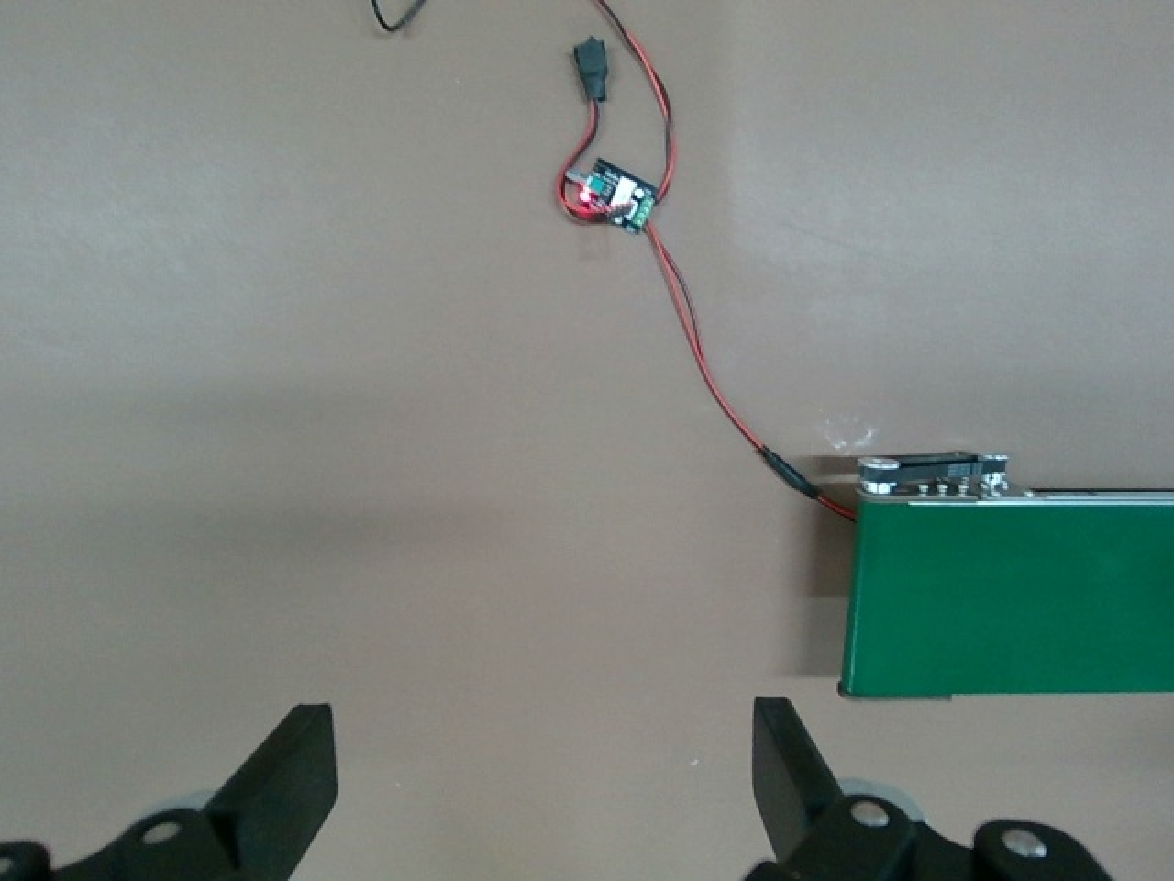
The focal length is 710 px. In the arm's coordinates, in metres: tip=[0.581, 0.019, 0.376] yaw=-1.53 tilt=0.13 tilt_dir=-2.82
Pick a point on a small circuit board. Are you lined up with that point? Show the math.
Small circuit board: at (609, 188)
Going straight down, the gripper lands at: (559, 421)
Error right in the picture ≈ 0.040 m
Error up in the picture ≈ 0.168 m
Picture right, in the arm's axes = (cos(yaw), sin(yaw)) = (cos(-1.53), sin(-1.53)) = (0.041, -0.999)
Picture up, in the arm's axes = (-sin(yaw), cos(yaw)) = (0.999, 0.041)
Move = error right × picture right + error up × picture up = 0.040 × (0.041, -0.999) + 0.168 × (0.999, 0.041) = (0.169, -0.033) m
Goal = tip + move = (0.581, 0.019) + (0.169, -0.033) = (0.750, -0.014) m
Length of the move = √(0.169² + (-0.033)²) = 0.172 m
Lined up (within 0.02 m)? 0.172 ≥ 0.02, so no
